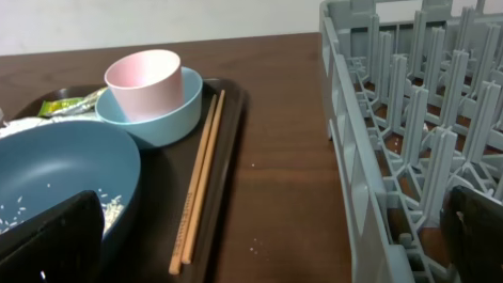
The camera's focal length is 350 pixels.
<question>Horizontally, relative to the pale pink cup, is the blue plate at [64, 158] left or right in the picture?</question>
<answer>Left.</answer>
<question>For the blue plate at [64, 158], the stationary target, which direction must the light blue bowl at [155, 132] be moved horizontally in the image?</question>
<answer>Left.</answer>
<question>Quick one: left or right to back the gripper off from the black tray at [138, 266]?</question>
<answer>Right.</answer>
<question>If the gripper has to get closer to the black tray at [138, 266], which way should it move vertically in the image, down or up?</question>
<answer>Down.</answer>
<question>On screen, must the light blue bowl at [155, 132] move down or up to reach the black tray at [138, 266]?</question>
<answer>Down.</answer>
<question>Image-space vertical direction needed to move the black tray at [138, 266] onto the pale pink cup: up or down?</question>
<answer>Up.</answer>
